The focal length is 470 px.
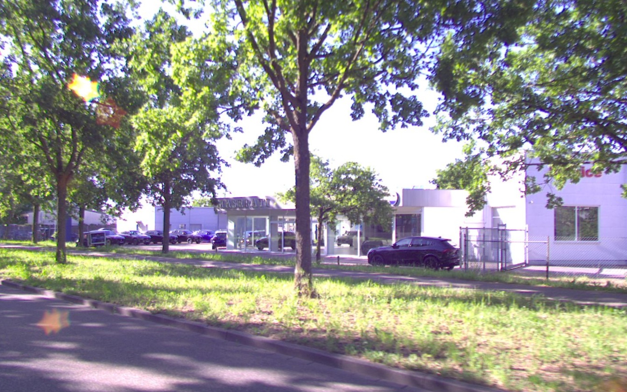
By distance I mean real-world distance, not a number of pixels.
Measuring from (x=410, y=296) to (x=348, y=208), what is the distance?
8.58 m

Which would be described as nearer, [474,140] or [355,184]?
[474,140]

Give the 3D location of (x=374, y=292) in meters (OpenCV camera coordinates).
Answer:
(1.25, 1.92, 9.57)

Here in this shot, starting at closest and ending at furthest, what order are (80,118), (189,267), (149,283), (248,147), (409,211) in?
(149,283)
(248,147)
(80,118)
(189,267)
(409,211)

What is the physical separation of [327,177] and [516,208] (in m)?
15.2

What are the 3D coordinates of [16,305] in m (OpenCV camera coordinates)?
(-6.06, 2.18, 9.28)

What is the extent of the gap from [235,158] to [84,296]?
15.0 ft

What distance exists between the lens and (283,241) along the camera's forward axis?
3713 centimetres

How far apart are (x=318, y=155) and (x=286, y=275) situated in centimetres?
618

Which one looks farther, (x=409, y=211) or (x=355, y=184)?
(x=409, y=211)

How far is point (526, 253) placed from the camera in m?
26.9

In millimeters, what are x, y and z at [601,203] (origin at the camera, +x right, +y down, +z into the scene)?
(16851, 423, 27859)

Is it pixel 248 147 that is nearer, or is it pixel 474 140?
pixel 248 147

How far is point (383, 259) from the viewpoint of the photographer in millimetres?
23417

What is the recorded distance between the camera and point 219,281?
12134 millimetres

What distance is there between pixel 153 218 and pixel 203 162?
4264 centimetres

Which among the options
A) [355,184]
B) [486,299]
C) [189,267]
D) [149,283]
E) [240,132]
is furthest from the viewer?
[355,184]

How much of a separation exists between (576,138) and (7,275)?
17.7 meters

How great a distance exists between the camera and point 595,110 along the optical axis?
12.6 metres

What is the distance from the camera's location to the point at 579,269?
25.7 metres

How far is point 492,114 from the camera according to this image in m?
14.7

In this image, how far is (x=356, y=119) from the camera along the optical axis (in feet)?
40.0

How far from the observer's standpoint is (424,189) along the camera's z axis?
1412 inches
